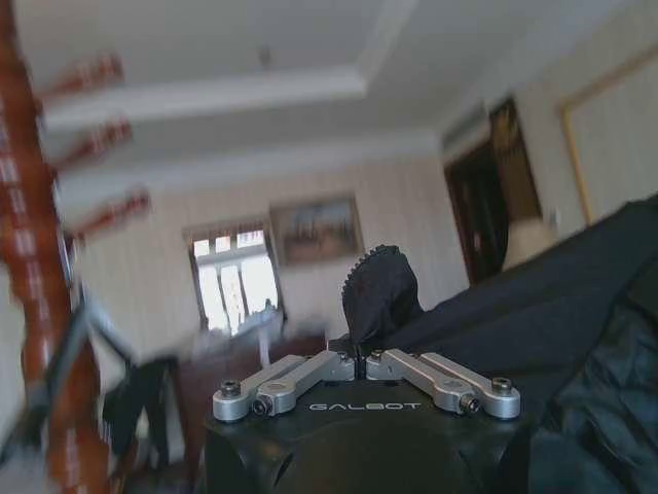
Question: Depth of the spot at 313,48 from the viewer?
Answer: I'd say 246.5 cm.

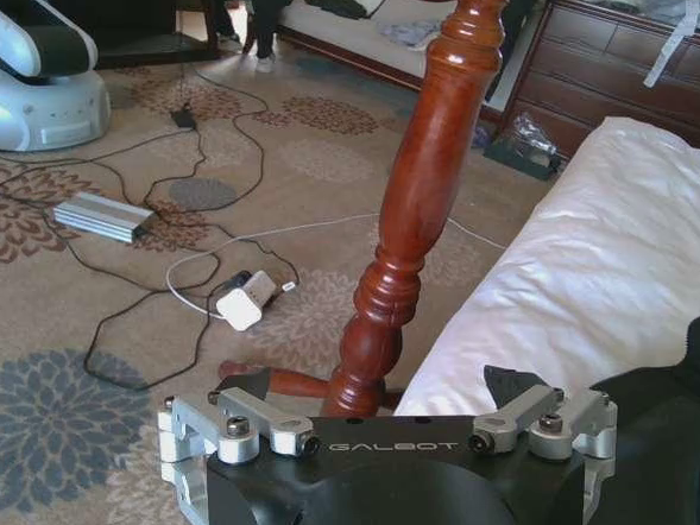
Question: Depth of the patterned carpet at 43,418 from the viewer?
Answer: I'd say 94.2 cm.

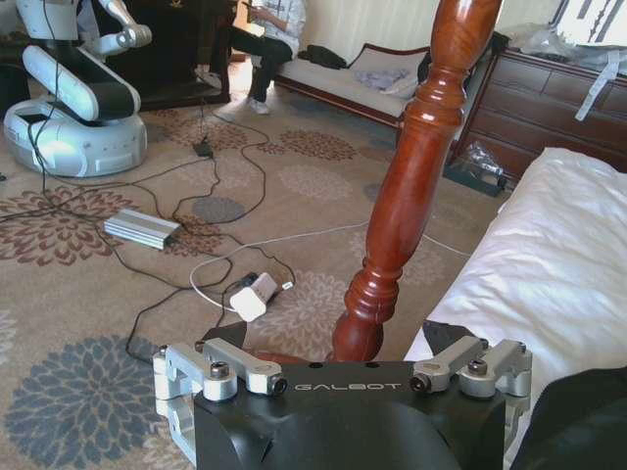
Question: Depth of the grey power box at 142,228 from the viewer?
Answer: I'd say 150.3 cm.

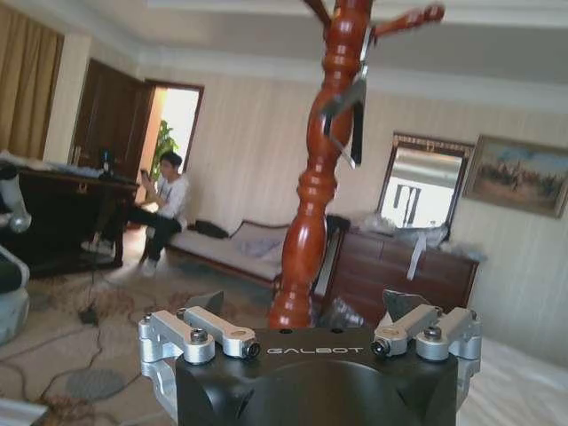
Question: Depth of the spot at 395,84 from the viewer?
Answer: I'd say 352.6 cm.

